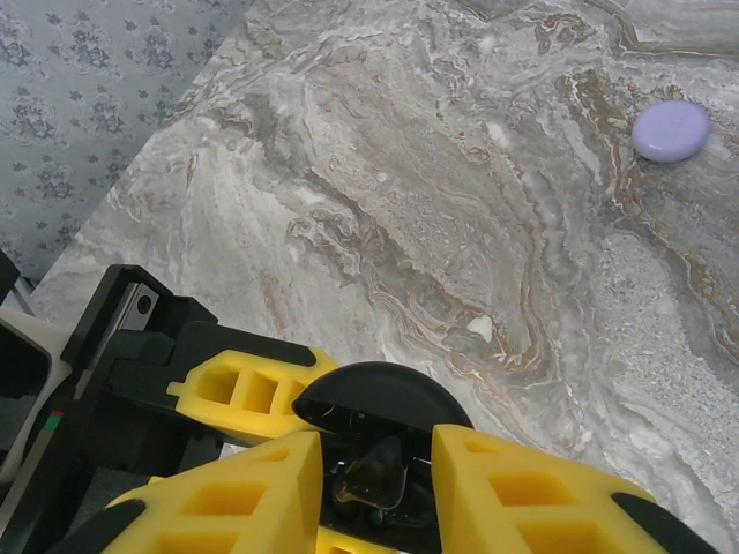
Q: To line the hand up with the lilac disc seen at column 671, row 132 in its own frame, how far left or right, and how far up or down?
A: 22.4 cm to the right, then 2.8 cm up.
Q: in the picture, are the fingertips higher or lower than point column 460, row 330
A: Lower.
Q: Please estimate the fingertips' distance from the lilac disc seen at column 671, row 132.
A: 35.7 cm.
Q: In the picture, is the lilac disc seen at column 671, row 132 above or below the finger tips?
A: Above.
